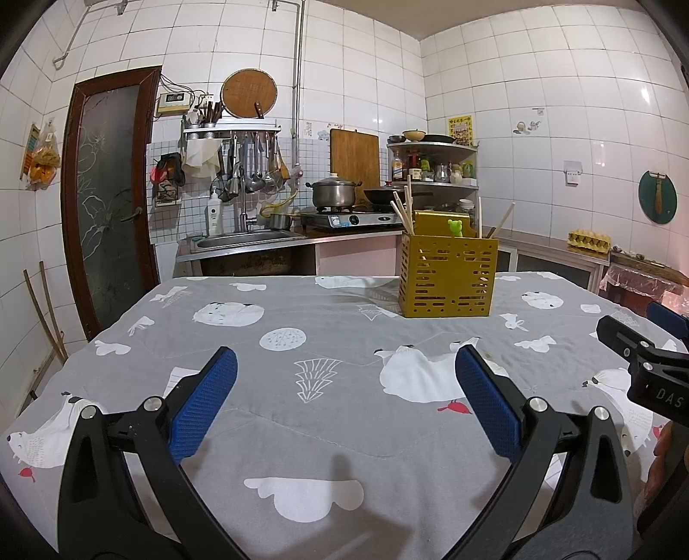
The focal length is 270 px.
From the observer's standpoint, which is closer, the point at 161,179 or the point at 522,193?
the point at 161,179

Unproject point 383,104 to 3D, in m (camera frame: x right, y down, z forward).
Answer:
(0.320, -1.405, 1.873)

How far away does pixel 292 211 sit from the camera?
165.4 cm

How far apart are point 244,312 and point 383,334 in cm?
22.5

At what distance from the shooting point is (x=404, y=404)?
0.223 m

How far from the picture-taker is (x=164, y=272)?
1.322 metres

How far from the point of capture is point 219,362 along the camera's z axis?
9.4cm

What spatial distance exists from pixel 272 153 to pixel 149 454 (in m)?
1.690

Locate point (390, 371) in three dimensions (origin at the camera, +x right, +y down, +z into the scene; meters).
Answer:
(0.051, 0.106, 0.276)

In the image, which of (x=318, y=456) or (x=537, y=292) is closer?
(x=318, y=456)

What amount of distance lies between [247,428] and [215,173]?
1.422 m

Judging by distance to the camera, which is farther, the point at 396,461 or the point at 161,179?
the point at 161,179

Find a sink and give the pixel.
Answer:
[245,239]

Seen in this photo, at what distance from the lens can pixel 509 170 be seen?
1640mm

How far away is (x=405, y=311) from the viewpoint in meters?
0.408

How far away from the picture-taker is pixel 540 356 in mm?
267

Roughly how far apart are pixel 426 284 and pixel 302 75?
180.9cm

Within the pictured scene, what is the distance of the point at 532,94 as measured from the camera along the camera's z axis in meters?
1.256
